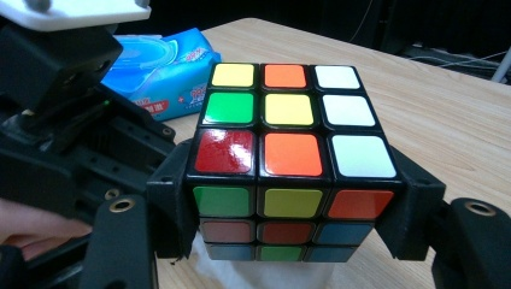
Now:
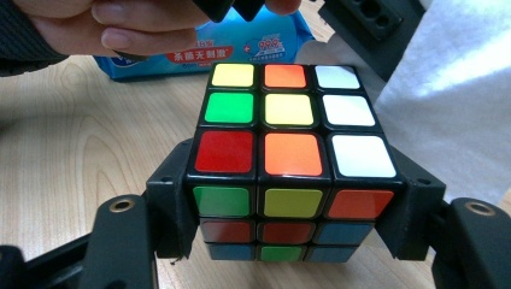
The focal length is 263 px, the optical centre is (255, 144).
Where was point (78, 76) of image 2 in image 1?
hidden
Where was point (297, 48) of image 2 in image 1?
hidden
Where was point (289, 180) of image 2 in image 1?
moved
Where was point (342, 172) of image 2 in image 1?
moved
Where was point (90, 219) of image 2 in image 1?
hidden
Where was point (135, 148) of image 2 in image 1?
hidden
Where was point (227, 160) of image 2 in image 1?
moved
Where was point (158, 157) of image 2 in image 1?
hidden
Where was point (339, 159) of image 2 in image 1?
moved
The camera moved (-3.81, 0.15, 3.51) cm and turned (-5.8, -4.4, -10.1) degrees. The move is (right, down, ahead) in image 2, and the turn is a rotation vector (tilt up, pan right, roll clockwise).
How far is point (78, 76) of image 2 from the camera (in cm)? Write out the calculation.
Same point in image 1: hidden, so can't triangulate
Depth ≈ 25.4 cm
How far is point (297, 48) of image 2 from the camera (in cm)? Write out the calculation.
Same point in image 1: hidden, so can't triangulate
Depth ≈ 26.4 cm
